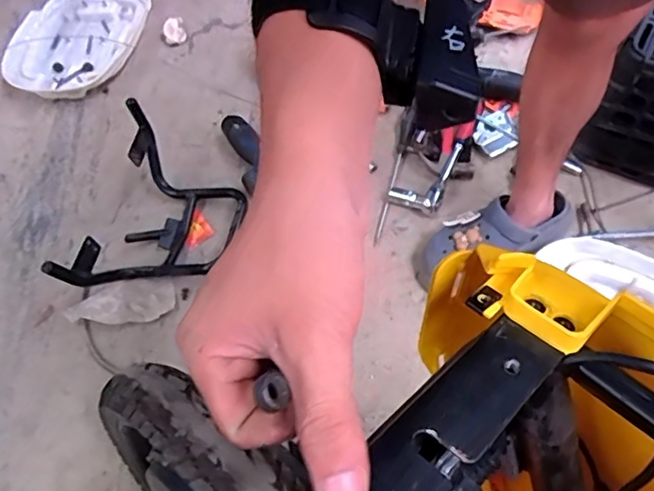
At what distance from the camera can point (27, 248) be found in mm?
1048

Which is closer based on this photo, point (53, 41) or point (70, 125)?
point (70, 125)

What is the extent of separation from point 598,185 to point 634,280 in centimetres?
20.3

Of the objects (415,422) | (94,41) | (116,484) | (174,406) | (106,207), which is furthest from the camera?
(94,41)

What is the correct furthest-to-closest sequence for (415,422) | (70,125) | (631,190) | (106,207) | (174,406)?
(70,125)
(106,207)
(631,190)
(174,406)
(415,422)

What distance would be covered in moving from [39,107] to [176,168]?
0.387 m

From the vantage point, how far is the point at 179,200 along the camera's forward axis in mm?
1051

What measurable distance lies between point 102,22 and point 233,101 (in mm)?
440

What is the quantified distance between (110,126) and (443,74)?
3.493 feet

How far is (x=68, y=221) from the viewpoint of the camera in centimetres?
107.1

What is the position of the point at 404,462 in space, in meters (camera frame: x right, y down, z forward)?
(0.029, 0.081, 0.202)

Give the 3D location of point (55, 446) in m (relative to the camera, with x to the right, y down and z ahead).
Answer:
(-0.390, 0.294, 0.847)

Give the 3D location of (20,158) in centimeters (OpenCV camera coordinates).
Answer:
(-60.0, -17.0, 119.4)

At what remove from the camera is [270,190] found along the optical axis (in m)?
0.211

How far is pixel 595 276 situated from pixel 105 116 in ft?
3.248

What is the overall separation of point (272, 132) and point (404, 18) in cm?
9.1

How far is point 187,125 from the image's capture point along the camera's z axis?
1.139 meters

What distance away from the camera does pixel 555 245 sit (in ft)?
2.685

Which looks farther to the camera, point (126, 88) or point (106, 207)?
point (126, 88)

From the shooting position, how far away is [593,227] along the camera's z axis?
2.850 ft

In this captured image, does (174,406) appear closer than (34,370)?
Yes

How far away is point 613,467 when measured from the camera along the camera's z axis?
0.316 m

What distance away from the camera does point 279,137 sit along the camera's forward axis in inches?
8.48
